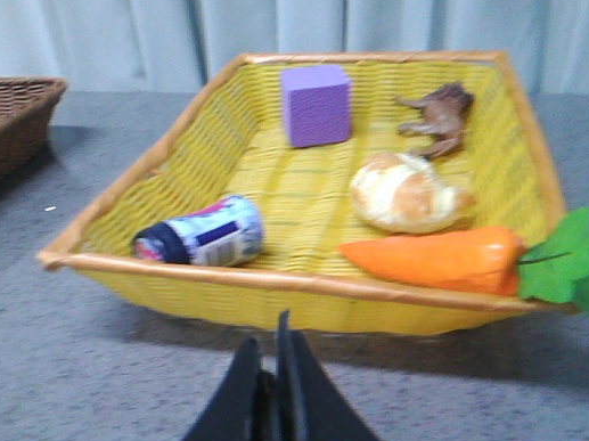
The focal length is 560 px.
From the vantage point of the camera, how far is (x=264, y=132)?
600mm

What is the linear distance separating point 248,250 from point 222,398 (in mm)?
299

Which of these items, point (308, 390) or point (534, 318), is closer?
point (308, 390)

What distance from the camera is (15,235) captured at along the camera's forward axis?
1.556ft

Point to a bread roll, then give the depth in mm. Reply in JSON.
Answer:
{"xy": [409, 190], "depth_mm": 408}

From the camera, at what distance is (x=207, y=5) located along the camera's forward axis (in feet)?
2.385

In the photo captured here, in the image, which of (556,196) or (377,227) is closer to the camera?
(556,196)

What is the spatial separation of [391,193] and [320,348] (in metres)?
0.132

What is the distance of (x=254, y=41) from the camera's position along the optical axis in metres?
0.754

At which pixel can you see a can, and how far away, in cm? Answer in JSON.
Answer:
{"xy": [201, 235], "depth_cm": 36.0}

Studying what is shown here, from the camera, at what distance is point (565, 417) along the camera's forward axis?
293 mm

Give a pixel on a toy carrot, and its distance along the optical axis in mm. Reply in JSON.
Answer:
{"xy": [438, 255], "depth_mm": 320}

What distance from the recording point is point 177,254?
1.136 ft

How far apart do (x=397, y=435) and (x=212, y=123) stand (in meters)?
0.350

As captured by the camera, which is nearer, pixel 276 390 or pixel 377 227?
pixel 276 390

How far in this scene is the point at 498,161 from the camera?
0.454 m

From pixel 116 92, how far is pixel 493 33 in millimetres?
517

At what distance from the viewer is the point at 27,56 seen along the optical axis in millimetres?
823

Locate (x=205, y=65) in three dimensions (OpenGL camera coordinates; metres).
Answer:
(-0.125, 0.218, -0.787)

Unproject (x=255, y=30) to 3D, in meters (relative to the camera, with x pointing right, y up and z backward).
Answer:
(-0.052, 0.252, -0.746)

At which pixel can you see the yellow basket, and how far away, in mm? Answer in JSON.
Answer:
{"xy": [289, 295], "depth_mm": 300}
